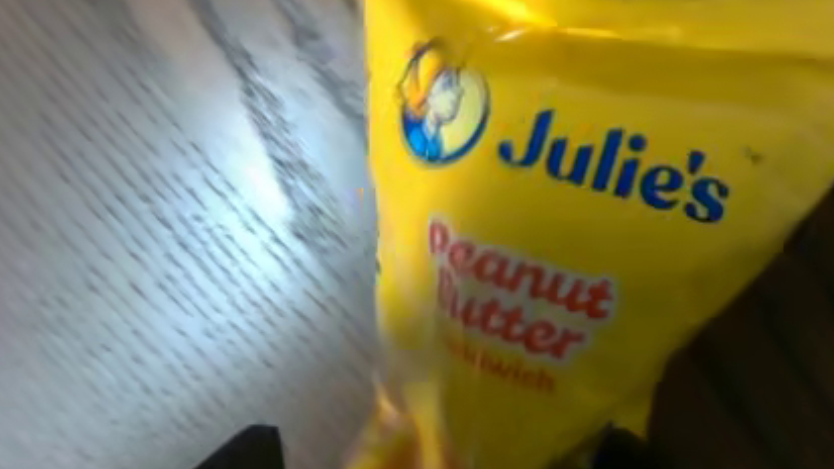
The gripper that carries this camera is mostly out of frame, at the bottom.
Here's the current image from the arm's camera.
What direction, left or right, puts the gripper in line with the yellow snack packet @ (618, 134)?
Right, as far as I can tell.
